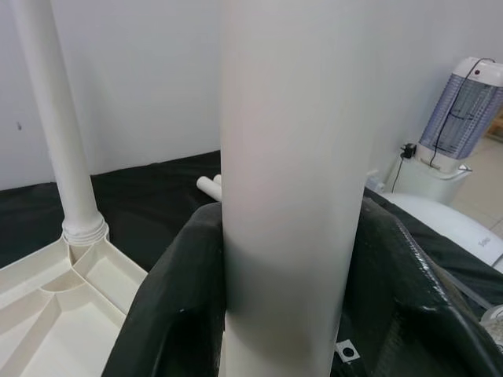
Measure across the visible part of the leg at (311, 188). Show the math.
Real size ≈ 3.0 cm
Opposite edges: (223, 188), (363, 188)
Size in pixels = 363 − 223 = 140 px
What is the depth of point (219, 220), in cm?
7.6
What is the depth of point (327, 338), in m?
0.079
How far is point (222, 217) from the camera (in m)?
0.075
